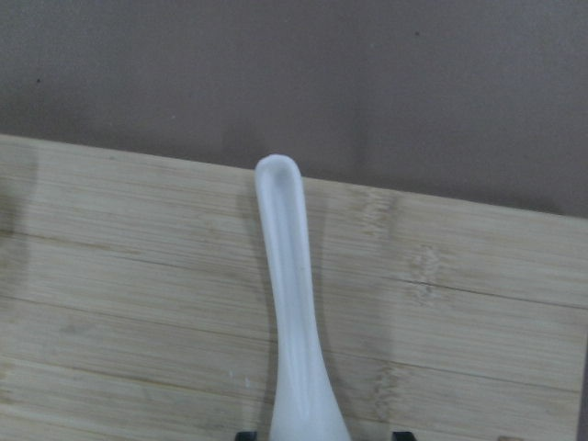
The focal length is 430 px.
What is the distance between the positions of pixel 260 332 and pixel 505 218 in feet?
0.334

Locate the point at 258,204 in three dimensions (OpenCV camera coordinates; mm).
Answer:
(-13, -7, 159)

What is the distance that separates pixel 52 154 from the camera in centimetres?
16.9

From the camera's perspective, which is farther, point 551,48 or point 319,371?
point 551,48

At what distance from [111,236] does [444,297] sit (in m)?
0.129

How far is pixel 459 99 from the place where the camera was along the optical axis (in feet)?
0.587

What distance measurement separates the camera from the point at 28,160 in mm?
169

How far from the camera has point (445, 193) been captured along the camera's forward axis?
0.581 feet

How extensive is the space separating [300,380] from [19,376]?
10.9 centimetres

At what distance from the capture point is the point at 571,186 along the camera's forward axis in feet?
0.575

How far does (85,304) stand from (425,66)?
0.551 feet

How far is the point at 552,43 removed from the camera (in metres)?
0.179

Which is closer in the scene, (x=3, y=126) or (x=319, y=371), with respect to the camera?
(x=319, y=371)

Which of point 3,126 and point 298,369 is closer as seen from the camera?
point 298,369

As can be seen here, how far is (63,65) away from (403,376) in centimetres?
19.1

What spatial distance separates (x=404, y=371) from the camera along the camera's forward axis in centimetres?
15.9

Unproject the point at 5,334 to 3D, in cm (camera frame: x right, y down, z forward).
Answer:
(-11.2, 4.3, 16.5)

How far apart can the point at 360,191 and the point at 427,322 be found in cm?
5.5

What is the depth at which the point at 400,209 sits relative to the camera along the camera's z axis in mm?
163

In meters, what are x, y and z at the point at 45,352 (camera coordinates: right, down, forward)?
(-0.096, 0.050, 0.164)

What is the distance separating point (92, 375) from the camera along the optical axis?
0.163 metres
